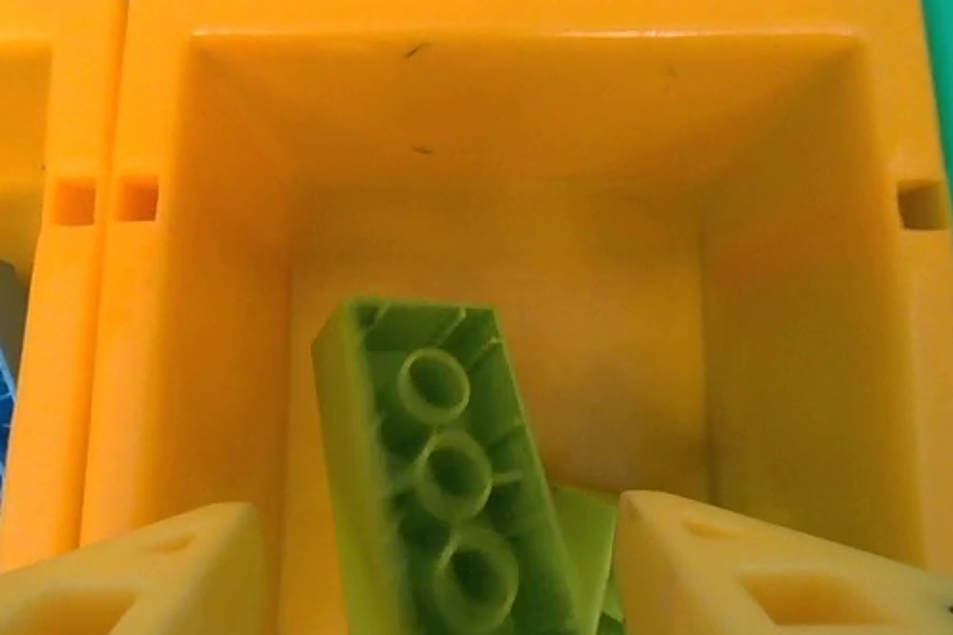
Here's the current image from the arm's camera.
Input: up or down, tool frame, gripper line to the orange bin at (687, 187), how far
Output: Around 1.3 cm up, I think.
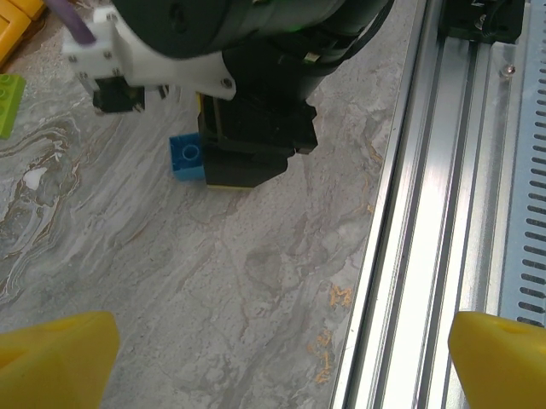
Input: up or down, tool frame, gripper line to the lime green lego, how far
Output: Around 1.6 cm up, I think.
